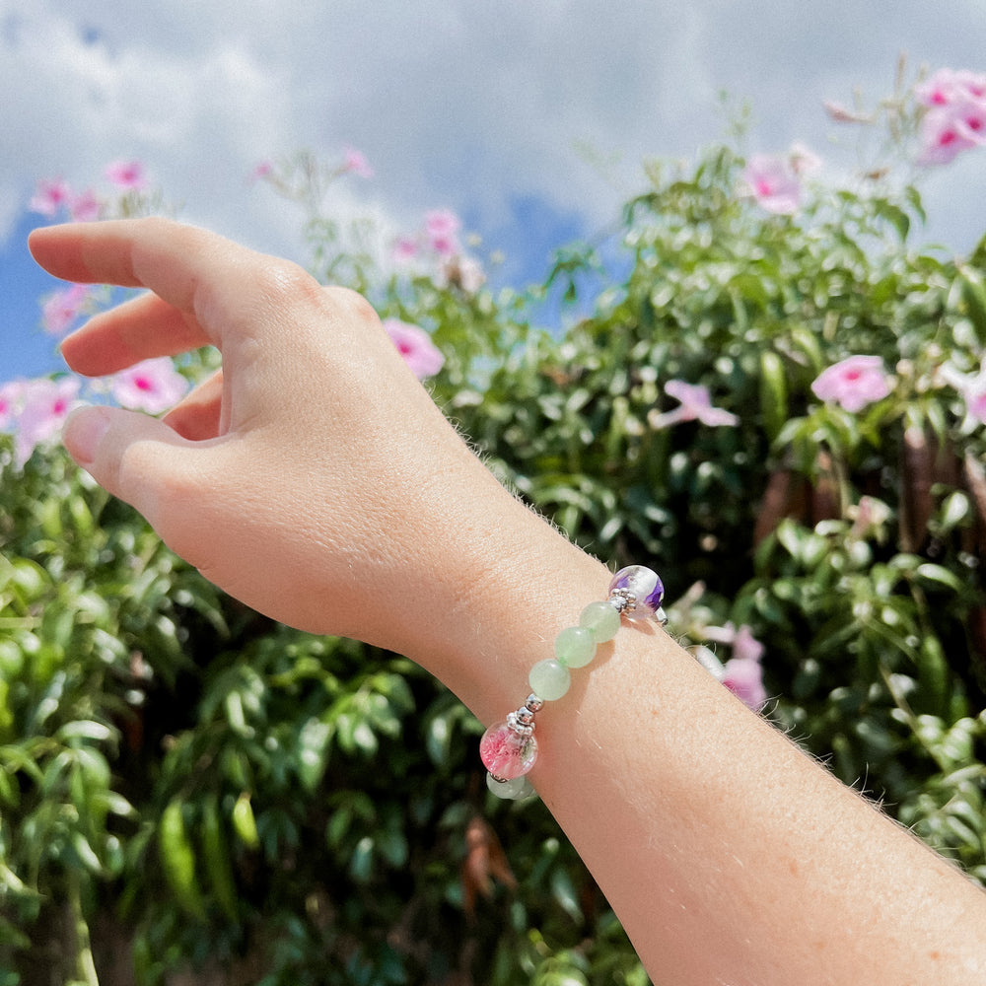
Operator: Work out whether the point at (450, 467) or the point at (597, 844) is the more distant one. Reply in plain English.
Robot: Between the point at (597, 844) and the point at (450, 467), the one that lies farther from the camera is the point at (450, 467).
Operator: Is the bracelet near (556, 675) at a shallower depth than the point at (241, 273)?
Robot: Yes
Operator: Compute the depth of the pink flower bead near (507, 751) in camera coordinates. No need to be exact. Reply in plain English.
Robot: The camera sees the pink flower bead near (507, 751) at a depth of 29cm.
